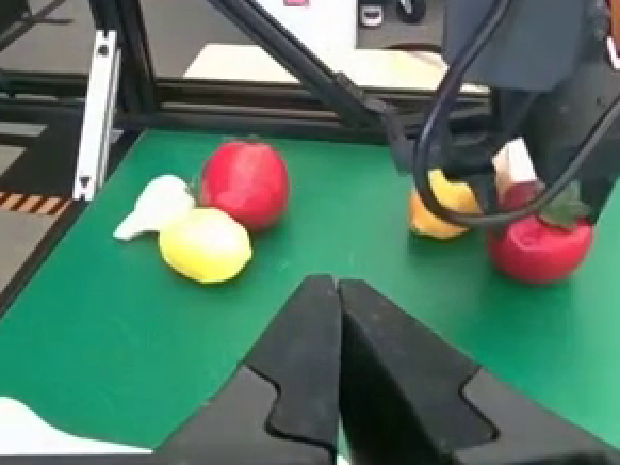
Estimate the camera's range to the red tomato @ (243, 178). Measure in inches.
~19.9in
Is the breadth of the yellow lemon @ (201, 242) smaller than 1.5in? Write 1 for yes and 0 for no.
0
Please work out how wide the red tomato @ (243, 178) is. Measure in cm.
~6.5cm
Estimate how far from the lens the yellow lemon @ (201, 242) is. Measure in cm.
~48.0cm
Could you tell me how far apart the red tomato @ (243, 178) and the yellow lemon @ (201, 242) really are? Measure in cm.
~5.8cm
